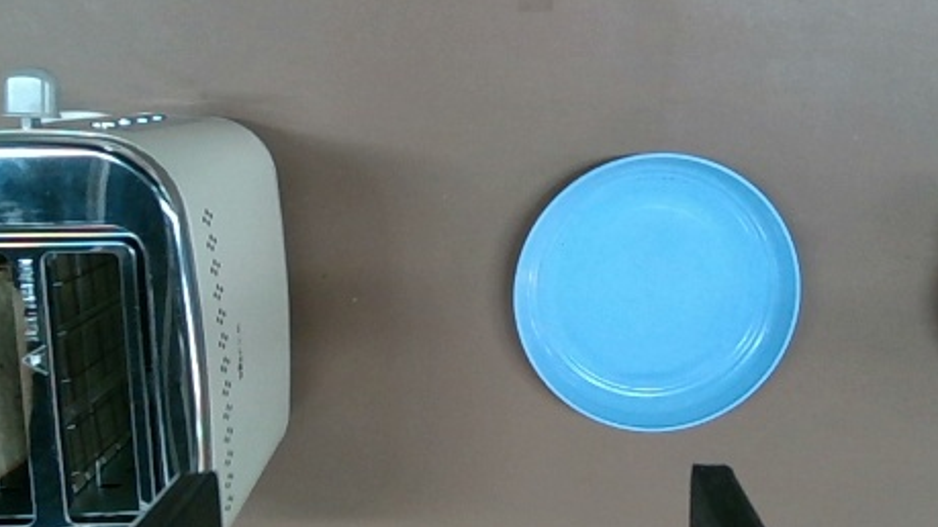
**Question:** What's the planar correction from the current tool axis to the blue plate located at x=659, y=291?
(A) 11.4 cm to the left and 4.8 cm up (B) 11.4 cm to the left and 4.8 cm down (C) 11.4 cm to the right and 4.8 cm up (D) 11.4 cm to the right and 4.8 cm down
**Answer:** D

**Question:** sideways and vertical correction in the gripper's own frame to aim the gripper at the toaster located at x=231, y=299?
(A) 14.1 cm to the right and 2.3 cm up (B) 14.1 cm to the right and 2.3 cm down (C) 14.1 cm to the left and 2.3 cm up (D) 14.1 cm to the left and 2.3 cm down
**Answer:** D

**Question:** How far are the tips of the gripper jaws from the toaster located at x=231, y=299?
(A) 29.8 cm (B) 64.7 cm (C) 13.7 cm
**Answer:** A

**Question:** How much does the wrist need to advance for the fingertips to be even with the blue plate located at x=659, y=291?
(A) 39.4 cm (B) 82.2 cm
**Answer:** A

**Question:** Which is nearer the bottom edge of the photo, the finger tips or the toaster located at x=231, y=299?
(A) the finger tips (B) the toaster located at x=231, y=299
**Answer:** A

